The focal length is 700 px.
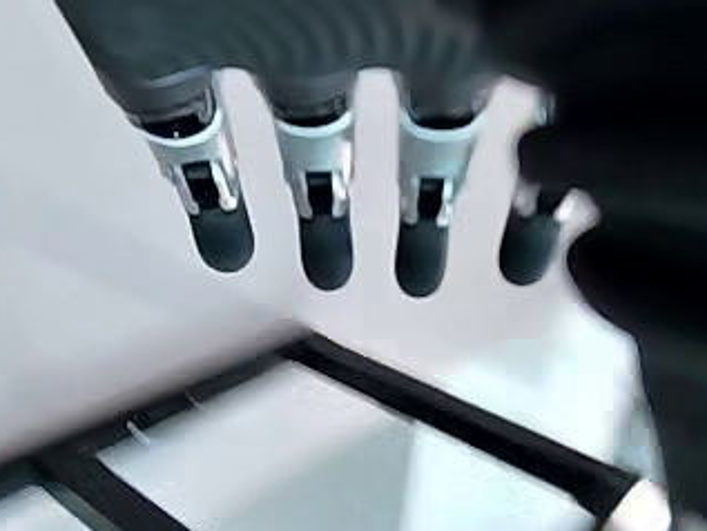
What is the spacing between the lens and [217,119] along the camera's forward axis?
13.5 centimetres

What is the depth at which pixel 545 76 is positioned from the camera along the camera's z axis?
0.205 feet

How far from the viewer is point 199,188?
15.4cm

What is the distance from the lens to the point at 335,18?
0.076 metres

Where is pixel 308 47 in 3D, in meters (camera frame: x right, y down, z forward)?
(-0.004, -0.023, 0.082)

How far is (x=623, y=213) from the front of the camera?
61 millimetres

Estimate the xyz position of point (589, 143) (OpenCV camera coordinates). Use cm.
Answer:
(2.0, -1.0, 5.9)

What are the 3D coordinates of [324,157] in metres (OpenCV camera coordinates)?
(-0.006, -0.024, 0.165)

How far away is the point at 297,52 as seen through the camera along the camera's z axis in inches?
3.29

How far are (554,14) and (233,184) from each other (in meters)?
0.114

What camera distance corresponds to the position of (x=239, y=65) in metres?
0.089

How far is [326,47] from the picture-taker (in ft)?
0.268

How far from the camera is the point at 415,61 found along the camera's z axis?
0.258 feet

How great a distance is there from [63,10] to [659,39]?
0.217 ft
